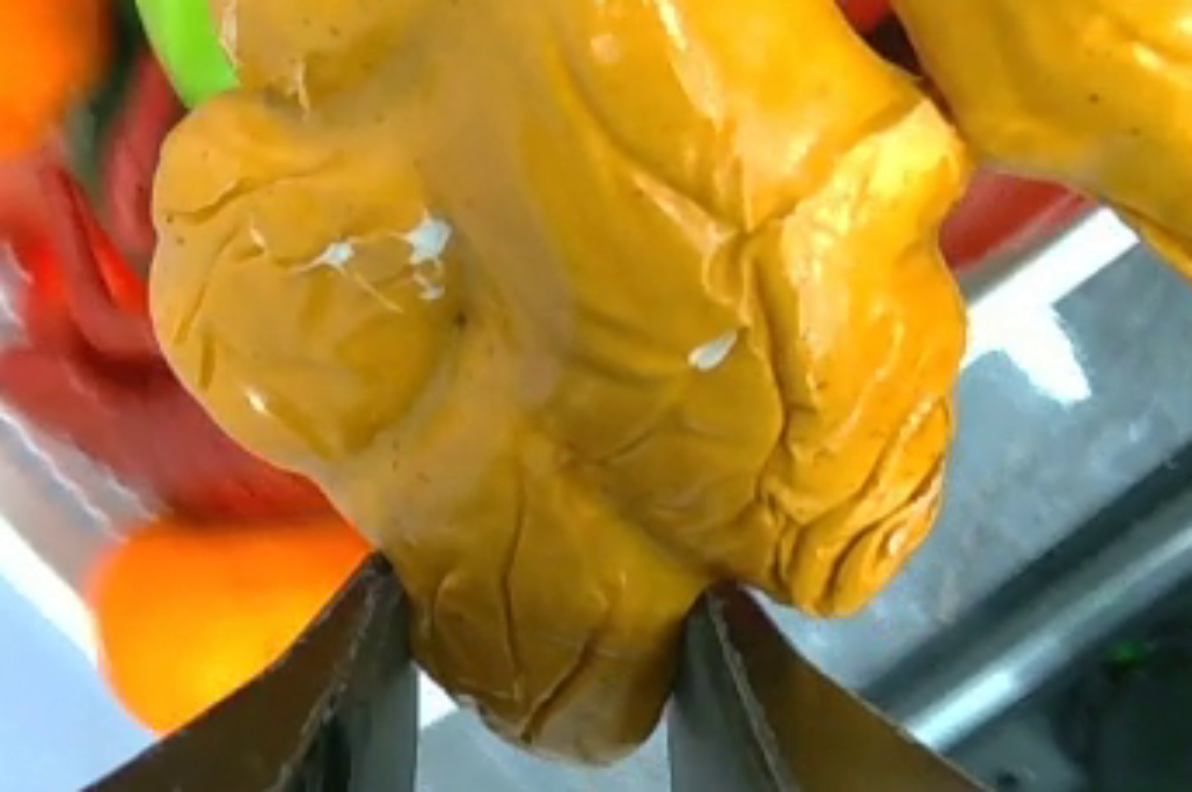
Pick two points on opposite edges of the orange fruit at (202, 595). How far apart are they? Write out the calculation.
True span ≈ 5.5 cm
Edge pixels: (111, 687), (274, 524)
Span in the image = √((274 - 111)² + (687 - 524)²) = 231 px
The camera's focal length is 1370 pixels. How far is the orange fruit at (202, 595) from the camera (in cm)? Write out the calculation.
Distance = focal length · true span / span in the image = 1370 · 5.5 / 231 = 32.6 cm
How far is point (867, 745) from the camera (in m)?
0.090
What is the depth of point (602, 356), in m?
0.105
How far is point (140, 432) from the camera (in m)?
0.325
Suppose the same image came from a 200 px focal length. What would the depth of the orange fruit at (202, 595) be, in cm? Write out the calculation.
Distance = focal length · true span / span in the image = 200 · 5.5 / 231 = 4.8 cm
